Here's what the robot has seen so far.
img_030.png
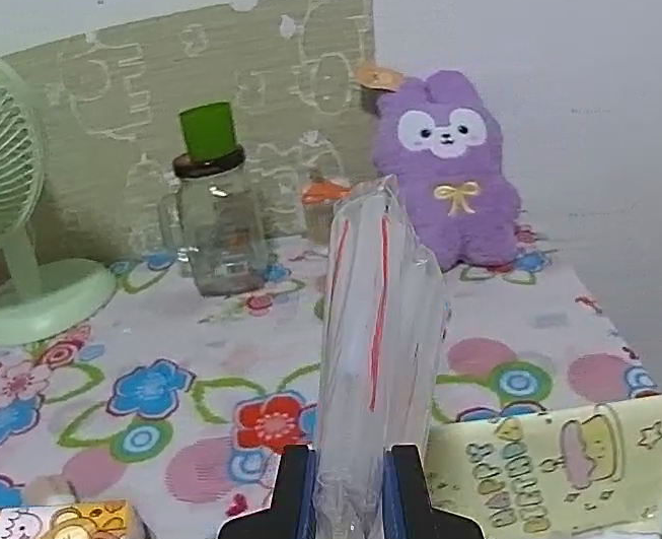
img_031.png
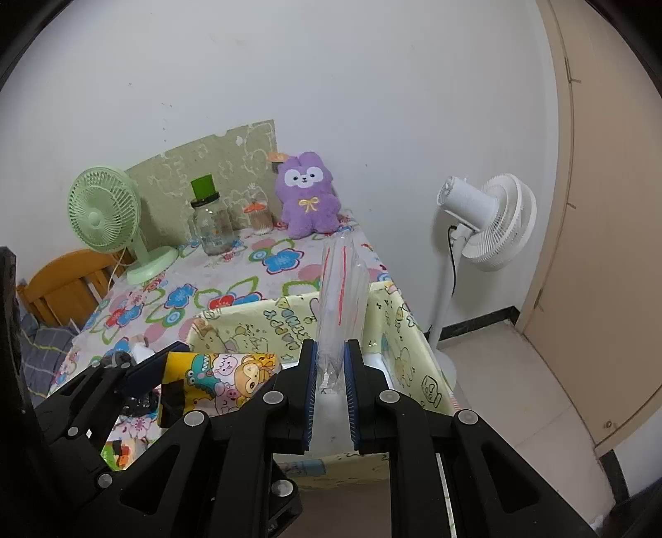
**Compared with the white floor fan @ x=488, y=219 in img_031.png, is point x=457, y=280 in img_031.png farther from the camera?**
Yes.

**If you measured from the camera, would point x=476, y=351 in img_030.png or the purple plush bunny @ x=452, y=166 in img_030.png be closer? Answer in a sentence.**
Point x=476, y=351 in img_030.png is closer to the camera.

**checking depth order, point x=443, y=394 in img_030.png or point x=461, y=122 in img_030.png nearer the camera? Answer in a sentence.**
Point x=443, y=394 in img_030.png is the nearer one.

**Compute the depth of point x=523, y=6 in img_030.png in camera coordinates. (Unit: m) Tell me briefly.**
Approximately 0.648 meters.

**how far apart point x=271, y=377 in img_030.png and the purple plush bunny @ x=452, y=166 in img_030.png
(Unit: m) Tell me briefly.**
roughly 0.275 meters

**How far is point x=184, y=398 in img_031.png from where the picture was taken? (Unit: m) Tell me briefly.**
Close to 0.117 meters.

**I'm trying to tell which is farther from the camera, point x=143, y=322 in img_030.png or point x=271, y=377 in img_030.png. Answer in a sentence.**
Point x=143, y=322 in img_030.png is more distant.

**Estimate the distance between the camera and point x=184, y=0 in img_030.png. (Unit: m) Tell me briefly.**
Roughly 0.640 meters from the viewpoint.

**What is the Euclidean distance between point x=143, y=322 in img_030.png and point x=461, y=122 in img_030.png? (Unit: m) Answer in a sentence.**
It's about 0.382 meters.

